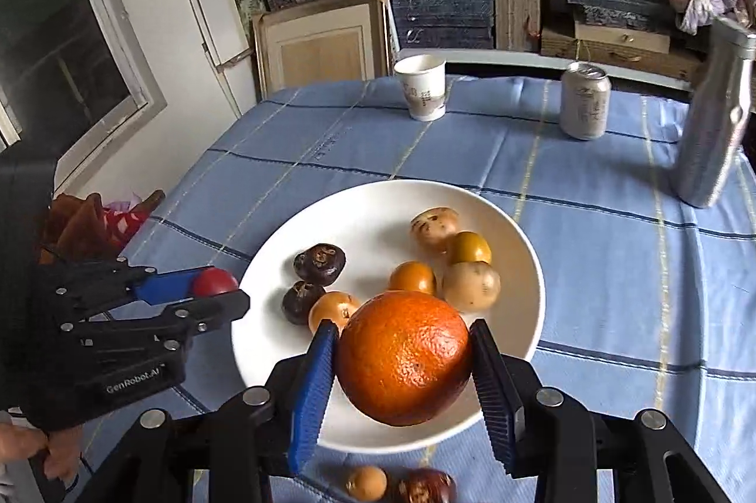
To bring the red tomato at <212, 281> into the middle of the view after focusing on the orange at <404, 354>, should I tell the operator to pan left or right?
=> Left.
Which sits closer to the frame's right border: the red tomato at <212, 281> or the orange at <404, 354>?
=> The orange.
